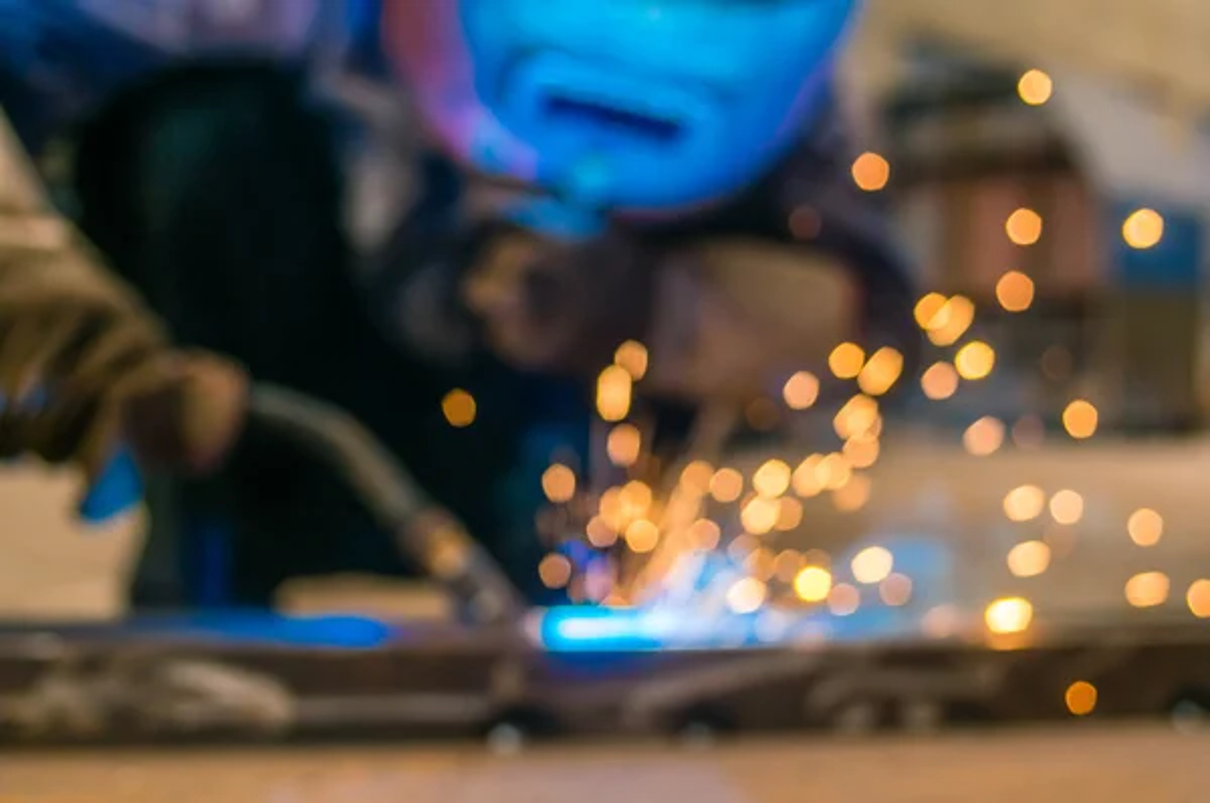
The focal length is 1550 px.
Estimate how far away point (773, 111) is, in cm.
106.8
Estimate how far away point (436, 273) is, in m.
1.066
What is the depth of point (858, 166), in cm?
107.5
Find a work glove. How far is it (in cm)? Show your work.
Location: (561, 299)
Edge pixels: (464, 301), (652, 299)
Span in pixels = √((652 − 464)² + (301 − 299)²) = 188 px
True span ≈ 13.0 cm
Distance from the camera = focal length × true span / span in pixels = 1550 × 13.0 / 188 = 107.2 cm
